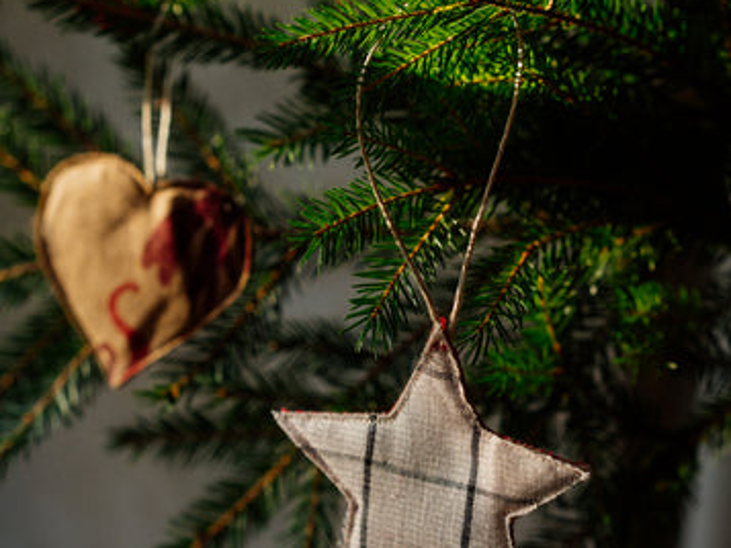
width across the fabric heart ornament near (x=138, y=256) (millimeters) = 73
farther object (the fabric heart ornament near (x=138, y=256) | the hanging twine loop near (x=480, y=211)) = fabric heart ornament
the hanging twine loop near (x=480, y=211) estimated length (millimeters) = 84
